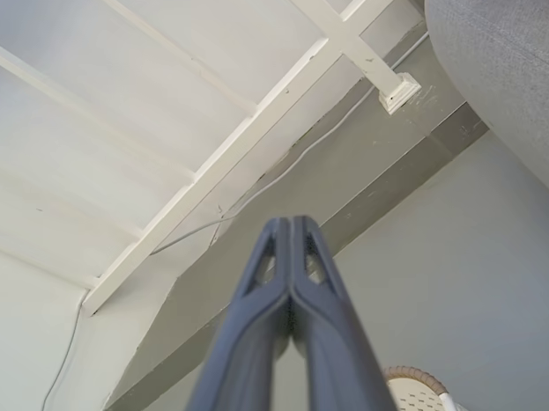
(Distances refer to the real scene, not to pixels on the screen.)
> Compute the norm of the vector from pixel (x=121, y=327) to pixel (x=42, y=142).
About 50.6 centimeters, straight-line.
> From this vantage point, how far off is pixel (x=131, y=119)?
The depth is 105.4 centimeters.
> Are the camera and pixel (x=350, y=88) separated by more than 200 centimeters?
no
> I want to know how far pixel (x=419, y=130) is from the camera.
It's 71.6 centimeters away.
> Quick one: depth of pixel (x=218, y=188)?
112.6 centimeters.
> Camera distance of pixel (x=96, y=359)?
Roughly 108.3 centimeters from the viewpoint.
